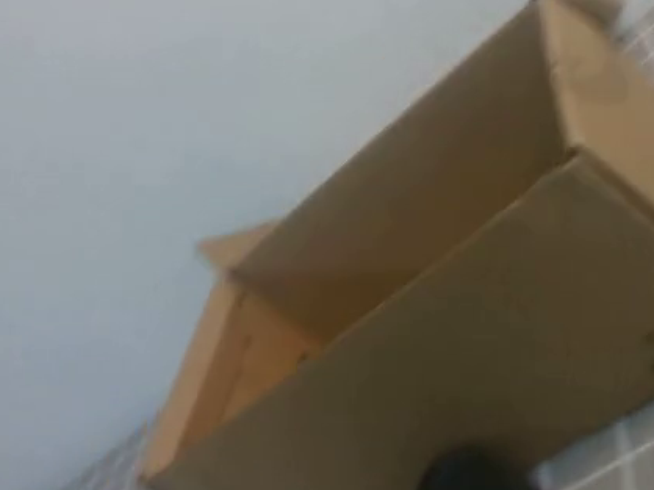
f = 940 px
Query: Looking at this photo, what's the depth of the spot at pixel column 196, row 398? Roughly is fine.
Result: roughly 0.58 meters
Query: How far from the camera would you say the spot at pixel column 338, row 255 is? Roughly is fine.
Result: roughly 0.63 meters
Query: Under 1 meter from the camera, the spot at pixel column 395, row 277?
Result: yes
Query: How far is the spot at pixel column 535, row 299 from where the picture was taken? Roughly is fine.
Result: roughly 0.40 meters
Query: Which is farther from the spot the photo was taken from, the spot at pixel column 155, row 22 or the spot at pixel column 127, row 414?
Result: the spot at pixel column 127, row 414
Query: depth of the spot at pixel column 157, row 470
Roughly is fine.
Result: roughly 0.49 meters
